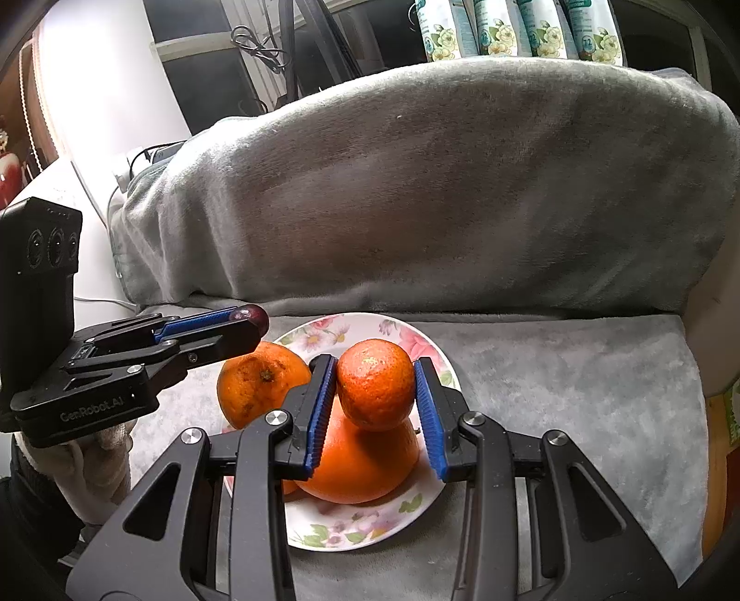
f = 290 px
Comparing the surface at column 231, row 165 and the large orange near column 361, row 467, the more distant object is the surface at column 231, row 165.
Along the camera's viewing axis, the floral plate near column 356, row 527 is 4.6 inches out.
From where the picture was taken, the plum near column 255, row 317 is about 5.8 inches away.
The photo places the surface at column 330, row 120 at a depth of 6.2 inches.
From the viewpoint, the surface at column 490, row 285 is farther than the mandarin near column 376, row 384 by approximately 4.1 inches.
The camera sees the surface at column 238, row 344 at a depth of 5.3 inches.
